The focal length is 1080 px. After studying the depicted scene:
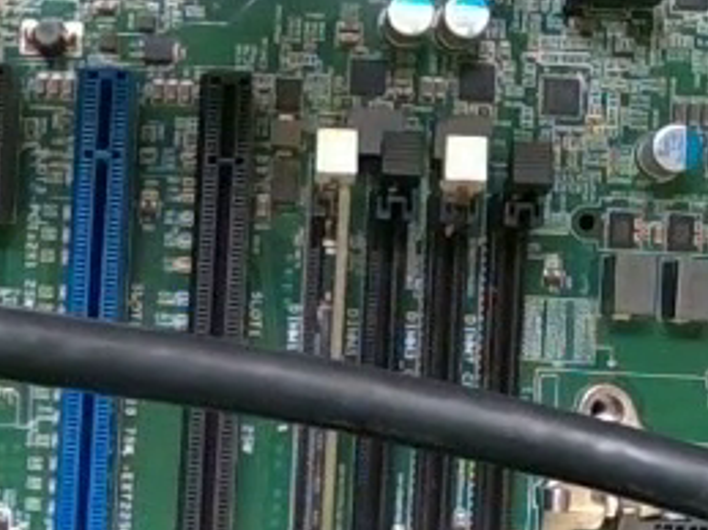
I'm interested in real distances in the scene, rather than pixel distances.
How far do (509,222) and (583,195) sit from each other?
2.0 cm

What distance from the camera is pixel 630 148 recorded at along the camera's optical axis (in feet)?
0.638

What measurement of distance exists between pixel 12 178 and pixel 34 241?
1.2 cm

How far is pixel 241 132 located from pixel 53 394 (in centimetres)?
5.6

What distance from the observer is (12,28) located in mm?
186

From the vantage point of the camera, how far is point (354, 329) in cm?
18.7

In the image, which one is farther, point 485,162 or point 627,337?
point 627,337

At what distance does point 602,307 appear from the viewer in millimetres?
190

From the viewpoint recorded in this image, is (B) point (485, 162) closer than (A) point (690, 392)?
Yes

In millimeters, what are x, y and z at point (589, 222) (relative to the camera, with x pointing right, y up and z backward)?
(40, 7, -191)

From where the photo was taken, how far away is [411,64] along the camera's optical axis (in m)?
0.191

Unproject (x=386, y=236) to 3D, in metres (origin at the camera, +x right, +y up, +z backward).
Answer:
(0.005, 0.005, -0.187)

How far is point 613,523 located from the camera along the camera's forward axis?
18.8 centimetres

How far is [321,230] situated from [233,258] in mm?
16

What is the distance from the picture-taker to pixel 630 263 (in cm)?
18.7

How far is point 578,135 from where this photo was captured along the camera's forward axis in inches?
7.62

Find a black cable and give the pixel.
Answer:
(184, 372)
